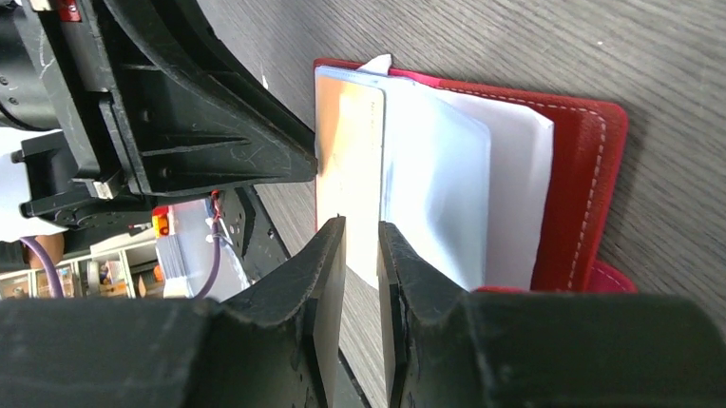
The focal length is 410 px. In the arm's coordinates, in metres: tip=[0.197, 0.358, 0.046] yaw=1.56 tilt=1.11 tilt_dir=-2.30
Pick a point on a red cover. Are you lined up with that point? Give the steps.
Red cover: pixel (589, 120)
Going straight down, the gripper lands at: (425, 212)
Offset right in the picture ~ 0.064 m
Offset up in the picture ~ 0.043 m
Picture right, in the arm's axes = (cos(yaw), sin(yaw)) = (cos(1.56), sin(1.56)) = (0.011, 1.000)
Picture up, in the arm's axes = (-sin(yaw), cos(yaw)) = (-1.000, 0.011)
Move = offset right * picture right + offset up * picture up = 0.064 * (0.011, 1.000) + 0.043 * (-1.000, 0.011) = (-0.042, 0.064) m
Goal = tip + move = (0.197, 0.358) + (-0.042, 0.064) = (0.155, 0.422) m
Distance to move = sqrt((-0.042)**2 + 0.064**2) = 0.077 m
Lined up (within 0.02 m)? 0.077 >= 0.02, so no
